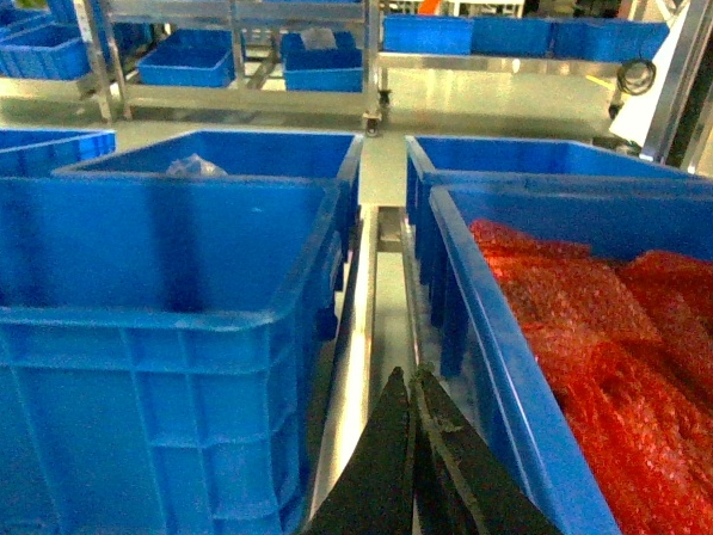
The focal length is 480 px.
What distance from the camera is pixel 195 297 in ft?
1.911

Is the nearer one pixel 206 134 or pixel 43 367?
pixel 43 367

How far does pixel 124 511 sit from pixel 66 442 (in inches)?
2.30

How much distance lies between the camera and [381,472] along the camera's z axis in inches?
2.70

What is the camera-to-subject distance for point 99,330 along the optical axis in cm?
23.7

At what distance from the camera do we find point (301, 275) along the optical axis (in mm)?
296

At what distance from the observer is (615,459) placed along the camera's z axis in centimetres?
25.3

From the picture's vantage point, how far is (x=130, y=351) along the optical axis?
239 mm

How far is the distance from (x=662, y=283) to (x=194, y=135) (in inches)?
33.03

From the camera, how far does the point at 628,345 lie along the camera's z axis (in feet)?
1.242

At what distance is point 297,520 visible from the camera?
1.026ft

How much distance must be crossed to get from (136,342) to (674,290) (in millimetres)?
499

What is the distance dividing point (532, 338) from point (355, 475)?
0.342 meters

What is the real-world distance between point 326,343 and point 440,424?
1.333 feet

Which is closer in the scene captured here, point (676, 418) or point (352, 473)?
point (352, 473)

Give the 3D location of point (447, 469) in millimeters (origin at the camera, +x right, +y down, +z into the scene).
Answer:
(14, 31, 71)

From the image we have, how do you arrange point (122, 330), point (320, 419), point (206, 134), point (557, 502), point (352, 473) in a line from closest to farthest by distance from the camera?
point (352, 473), point (557, 502), point (122, 330), point (320, 419), point (206, 134)

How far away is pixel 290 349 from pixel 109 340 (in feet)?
0.300

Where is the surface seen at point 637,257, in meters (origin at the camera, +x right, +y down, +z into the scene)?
(0.309, -0.011, 0.516)

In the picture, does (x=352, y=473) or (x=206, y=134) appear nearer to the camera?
(x=352, y=473)

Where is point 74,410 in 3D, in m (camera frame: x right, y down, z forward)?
(-0.152, 0.077, 0.259)

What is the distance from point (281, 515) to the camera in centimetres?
29.8

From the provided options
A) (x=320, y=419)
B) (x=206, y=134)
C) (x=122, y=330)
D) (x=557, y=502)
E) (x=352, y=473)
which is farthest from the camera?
(x=206, y=134)
